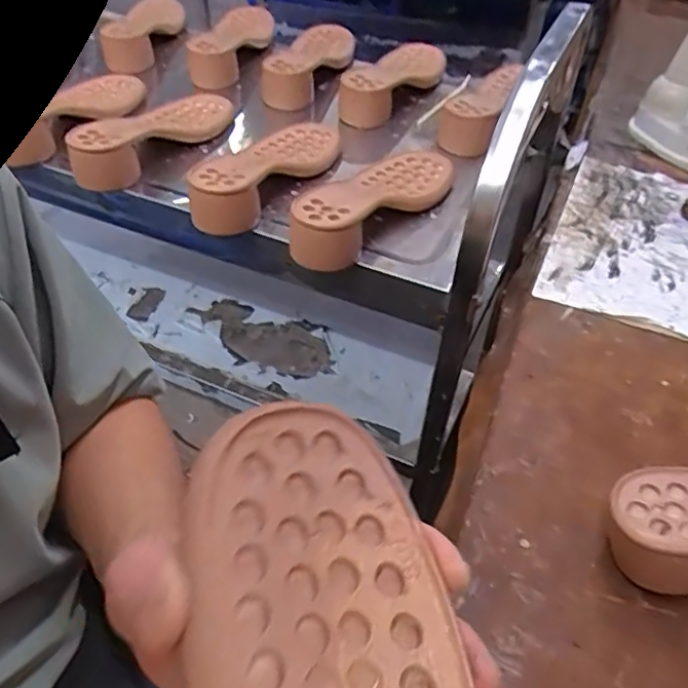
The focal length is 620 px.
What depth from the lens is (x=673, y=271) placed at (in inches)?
25.26

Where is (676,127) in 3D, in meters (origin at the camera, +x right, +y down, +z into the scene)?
(0.429, -0.279, 0.800)

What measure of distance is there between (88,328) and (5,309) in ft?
0.295

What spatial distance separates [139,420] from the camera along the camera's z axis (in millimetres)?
415

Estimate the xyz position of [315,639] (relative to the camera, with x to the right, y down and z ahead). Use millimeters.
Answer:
(-9, 92, 192)

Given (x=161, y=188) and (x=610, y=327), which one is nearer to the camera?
(x=610, y=327)

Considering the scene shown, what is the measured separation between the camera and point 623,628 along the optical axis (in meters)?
0.391

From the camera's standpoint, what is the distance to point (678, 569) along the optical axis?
0.374 meters

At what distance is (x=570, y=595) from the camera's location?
0.402 metres

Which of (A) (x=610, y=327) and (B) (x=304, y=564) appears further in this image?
(A) (x=610, y=327)

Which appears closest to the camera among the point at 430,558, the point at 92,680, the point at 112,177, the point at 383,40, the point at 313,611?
the point at 313,611

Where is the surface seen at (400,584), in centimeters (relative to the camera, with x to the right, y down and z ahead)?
(2.0, 8.4, 21.5)

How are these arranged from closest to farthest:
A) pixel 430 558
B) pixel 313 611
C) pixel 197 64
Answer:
pixel 313 611, pixel 430 558, pixel 197 64

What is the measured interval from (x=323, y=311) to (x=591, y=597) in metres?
0.602

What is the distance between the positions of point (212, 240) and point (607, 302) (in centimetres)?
41.0

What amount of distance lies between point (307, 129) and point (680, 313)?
46.0 cm

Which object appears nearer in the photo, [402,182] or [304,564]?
[304,564]

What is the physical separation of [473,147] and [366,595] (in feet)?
2.037

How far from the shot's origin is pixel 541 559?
0.416 meters

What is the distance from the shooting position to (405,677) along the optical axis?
0.639 ft

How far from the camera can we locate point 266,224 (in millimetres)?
629

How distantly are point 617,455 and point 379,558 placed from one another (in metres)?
0.332

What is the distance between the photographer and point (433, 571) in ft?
0.719
